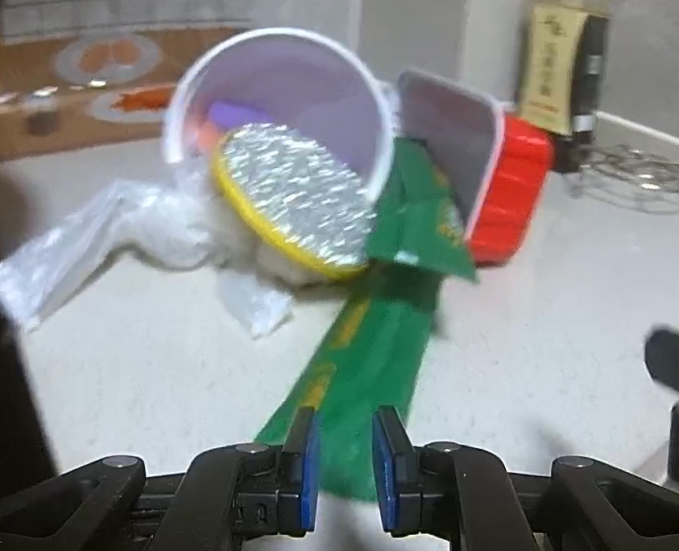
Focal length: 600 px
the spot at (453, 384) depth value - 11.1 inches
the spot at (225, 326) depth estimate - 12.6 inches
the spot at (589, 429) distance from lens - 10.1 inches
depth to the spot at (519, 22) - 24.2 inches
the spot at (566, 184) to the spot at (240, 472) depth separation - 19.1 inches
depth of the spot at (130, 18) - 22.5 inches
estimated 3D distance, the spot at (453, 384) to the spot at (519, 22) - 19.5 inches
